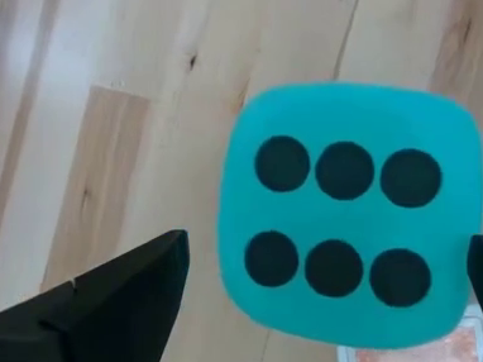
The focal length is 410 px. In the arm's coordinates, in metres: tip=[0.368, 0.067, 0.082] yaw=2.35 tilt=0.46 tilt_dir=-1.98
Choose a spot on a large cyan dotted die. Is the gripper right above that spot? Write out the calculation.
Large cyan dotted die: at (350, 219)
Where the gripper would land: (332, 246)
Offset right in the picture ≈ 0.005 m
Offset up in the picture ≈ 0.008 m
Picture right, in the arm's axes = (cos(yaw), sin(yaw)) = (cos(2.35), sin(2.35)) = (-0.703, 0.711)
Picture up, in the arm's axes = (-sin(yaw), cos(yaw)) = (-0.711, -0.703)
Move = offset right × picture right + offset up × picture up = 0.005 × (-0.703, 0.711) + 0.008 × (-0.711, -0.703) = (-0.009, -0.002) m
Target = tip + move = (0.368, 0.067) + (-0.009, -0.002) = (0.359, 0.065) m
Distance to move = √((-0.009)² + (-0.002)²) = 0.009 m
Lined up (within 0.02 m)? 0.009 < 0.02, so yes
